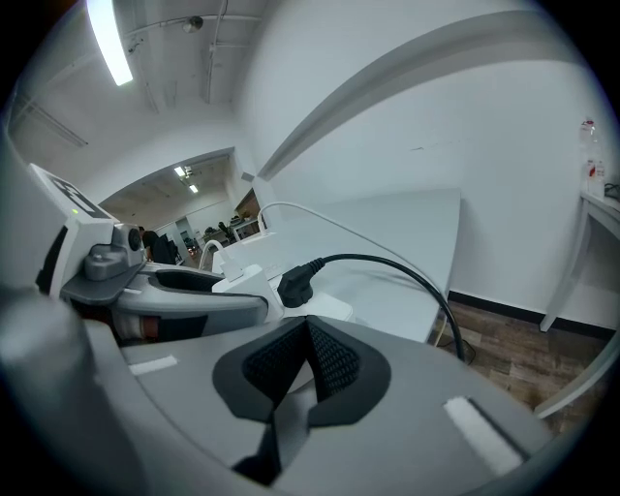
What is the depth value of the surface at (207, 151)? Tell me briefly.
The camera sees the surface at (207, 151) at a depth of 74.6 inches.
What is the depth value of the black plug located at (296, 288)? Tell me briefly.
The camera sees the black plug located at (296, 288) at a depth of 5.5 inches.
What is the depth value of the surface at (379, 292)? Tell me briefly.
The camera sees the surface at (379, 292) at a depth of 6.6 inches.
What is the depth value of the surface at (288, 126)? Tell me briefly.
The camera sees the surface at (288, 126) at a depth of 45.3 inches.
